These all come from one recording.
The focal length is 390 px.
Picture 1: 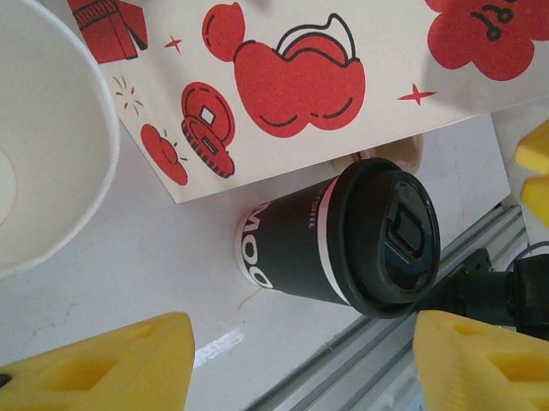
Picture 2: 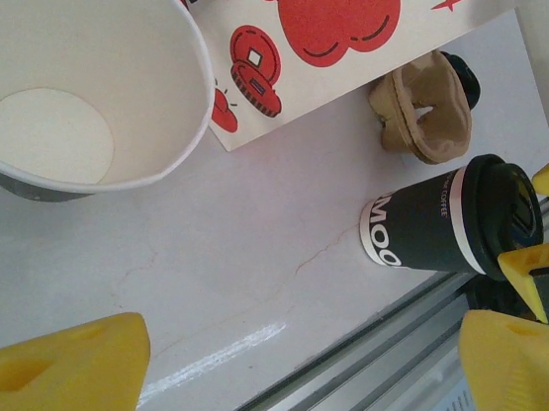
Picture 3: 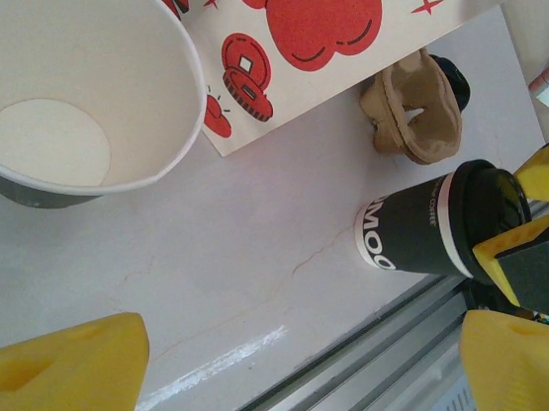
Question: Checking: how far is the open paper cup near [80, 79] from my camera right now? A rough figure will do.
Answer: 0.20 metres

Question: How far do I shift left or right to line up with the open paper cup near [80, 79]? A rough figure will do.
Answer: 0.11 metres left

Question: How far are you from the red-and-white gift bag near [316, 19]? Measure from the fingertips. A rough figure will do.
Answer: 0.14 metres

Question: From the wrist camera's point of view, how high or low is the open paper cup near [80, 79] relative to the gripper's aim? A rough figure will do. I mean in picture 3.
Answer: 0.04 metres up

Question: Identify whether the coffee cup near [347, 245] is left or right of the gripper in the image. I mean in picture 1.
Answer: right

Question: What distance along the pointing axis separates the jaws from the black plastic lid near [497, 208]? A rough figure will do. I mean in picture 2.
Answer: 0.14 metres

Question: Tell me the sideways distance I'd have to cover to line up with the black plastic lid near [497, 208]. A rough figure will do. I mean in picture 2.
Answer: 0.12 metres right

